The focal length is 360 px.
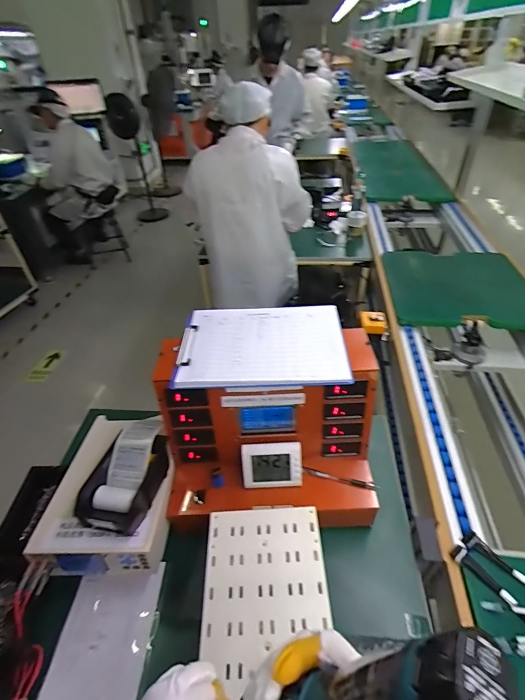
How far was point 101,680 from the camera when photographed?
578 millimetres

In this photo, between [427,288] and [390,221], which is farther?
[390,221]

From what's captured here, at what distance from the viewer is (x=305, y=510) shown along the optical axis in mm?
602

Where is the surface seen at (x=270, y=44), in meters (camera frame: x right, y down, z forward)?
(0.049, -1.821, 2.156)

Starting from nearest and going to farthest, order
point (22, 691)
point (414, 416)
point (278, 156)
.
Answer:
point (22, 691), point (414, 416), point (278, 156)

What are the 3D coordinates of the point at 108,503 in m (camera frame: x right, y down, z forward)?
(-0.277, 0.275, 0.649)

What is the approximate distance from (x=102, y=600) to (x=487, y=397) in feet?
4.721

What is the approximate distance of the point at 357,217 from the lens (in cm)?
175.2

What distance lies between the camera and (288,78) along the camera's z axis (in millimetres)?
2362

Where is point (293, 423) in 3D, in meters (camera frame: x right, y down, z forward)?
(0.061, 0.145, 0.709)

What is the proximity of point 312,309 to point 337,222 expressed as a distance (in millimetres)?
1331

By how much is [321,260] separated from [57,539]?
140.1 centimetres

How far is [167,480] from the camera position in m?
0.708

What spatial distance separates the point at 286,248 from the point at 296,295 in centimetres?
25.1

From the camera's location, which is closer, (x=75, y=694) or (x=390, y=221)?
(x=75, y=694)

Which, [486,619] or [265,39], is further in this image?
[265,39]

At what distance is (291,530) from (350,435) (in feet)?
0.740

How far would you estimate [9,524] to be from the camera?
2.240 feet

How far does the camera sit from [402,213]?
2.134 m

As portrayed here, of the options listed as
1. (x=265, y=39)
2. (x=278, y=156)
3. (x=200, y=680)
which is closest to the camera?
(x=200, y=680)

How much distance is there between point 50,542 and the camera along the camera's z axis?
1.971ft

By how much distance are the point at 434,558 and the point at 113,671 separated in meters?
0.575

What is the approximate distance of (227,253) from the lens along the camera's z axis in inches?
54.54
